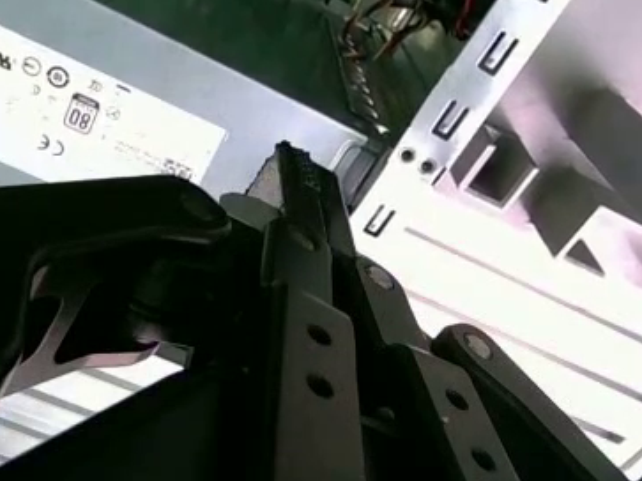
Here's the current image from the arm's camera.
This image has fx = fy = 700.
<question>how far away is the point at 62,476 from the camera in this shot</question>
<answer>64 millimeters.</answer>
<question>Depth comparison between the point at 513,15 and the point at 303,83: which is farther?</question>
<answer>The point at 303,83.</answer>
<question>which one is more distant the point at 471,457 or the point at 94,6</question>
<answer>The point at 94,6.</answer>
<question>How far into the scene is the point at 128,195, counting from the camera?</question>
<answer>106 millimeters.</answer>
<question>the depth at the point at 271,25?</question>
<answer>267 millimeters.</answer>
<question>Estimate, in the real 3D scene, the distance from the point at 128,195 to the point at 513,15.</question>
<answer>125 millimeters.</answer>
